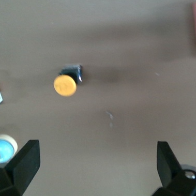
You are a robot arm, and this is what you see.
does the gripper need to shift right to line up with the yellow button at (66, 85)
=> no
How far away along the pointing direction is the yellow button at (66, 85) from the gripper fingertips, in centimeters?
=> 19.2 cm
